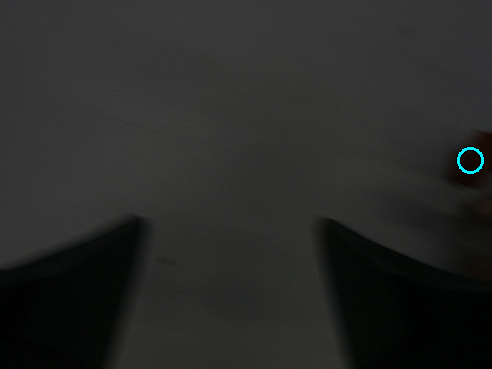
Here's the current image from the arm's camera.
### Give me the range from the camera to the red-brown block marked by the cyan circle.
0.324m

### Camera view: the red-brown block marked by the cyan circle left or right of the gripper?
Right

